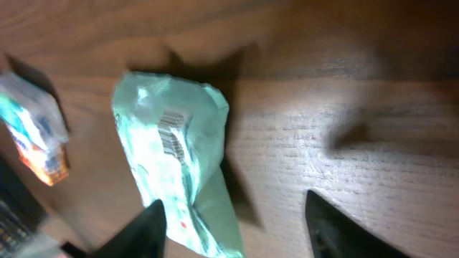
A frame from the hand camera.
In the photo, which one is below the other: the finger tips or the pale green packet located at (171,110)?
The finger tips
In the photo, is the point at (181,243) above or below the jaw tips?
Below
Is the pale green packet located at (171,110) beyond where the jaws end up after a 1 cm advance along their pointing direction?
Yes
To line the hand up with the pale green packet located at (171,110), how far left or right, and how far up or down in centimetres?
2.4 cm to the left, 3.7 cm up
